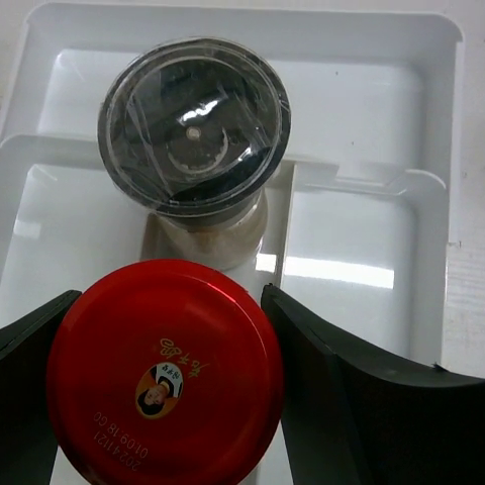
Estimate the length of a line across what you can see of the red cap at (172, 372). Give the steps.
Real size ≈ 6.2 cm
Opposite edges: (47, 372), (282, 372)
Size in pixels = 282 − 47 = 235 px
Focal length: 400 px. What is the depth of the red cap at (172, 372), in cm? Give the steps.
Distance = focal length × real size ÷ size in pixels = 400 × 6.2 ÷ 235 = 10.6 cm
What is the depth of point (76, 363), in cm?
10.4
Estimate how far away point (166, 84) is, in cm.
12.9
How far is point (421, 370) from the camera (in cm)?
7.1
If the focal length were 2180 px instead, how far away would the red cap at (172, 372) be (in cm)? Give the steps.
Distance = focal length × real size ÷ size in pixels = 2180 × 6.2 ÷ 235 = 57.5 cm
